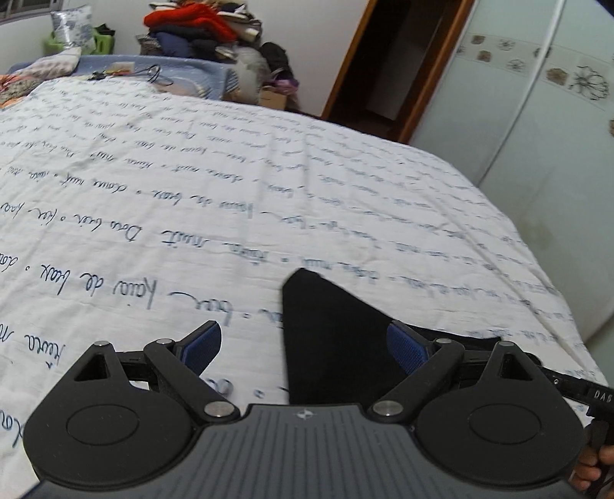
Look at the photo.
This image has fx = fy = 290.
### which one is more distant the doorway at (395,57) or the point at (334,317)
doorway at (395,57)

### Let me know the depth of the black pants at (329,338). In cm, please. Just the number.
21.7

### Distance of the white bedspread at (268,184) relative to the doorway at (395,57), in cm? Just the number.
434.2

### how far apart the black pants at (329,338) and the point at (181,214)
In cm, please. Just the number.
19.1

